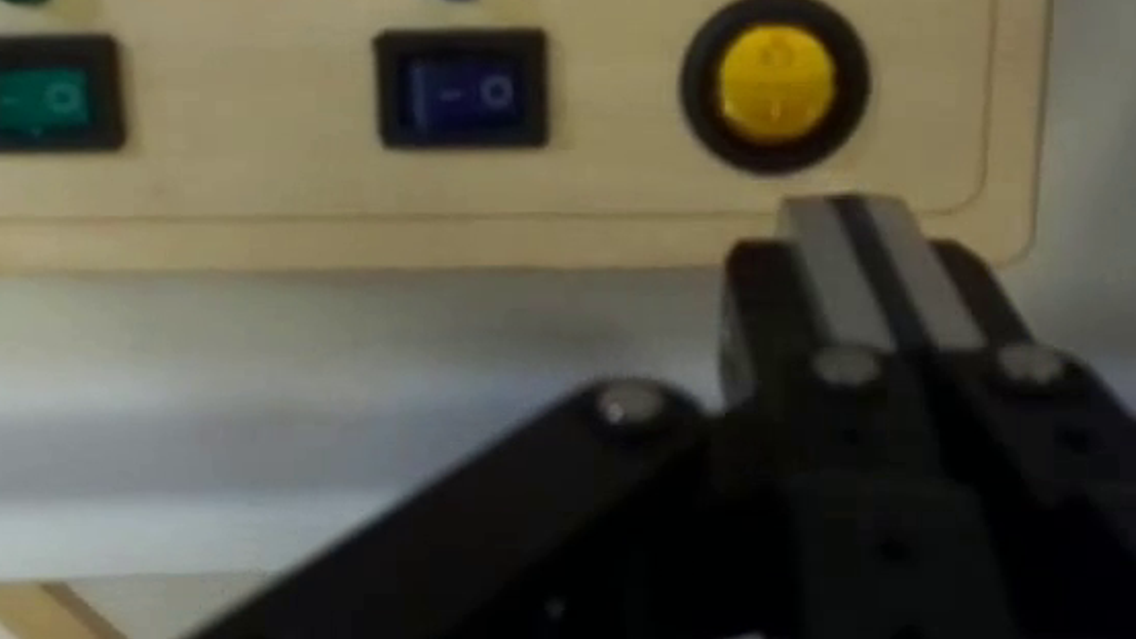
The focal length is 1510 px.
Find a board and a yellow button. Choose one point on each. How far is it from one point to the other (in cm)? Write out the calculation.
Board: pixel (233, 31), depth ≈ 18.6 cm
Yellow button: pixel (777, 83), depth ≈ 18.1 cm
Offset across the image ≈ 6.7 cm
Depth offset = 18.6 − 18.1 = 0.5 cm
Straight-line distance = √(offset across the image² + depth offset²) = √(6.7² + 0.5²) = 6.7 cm
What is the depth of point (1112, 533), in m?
0.101
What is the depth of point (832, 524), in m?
0.101
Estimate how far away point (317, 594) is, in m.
0.100
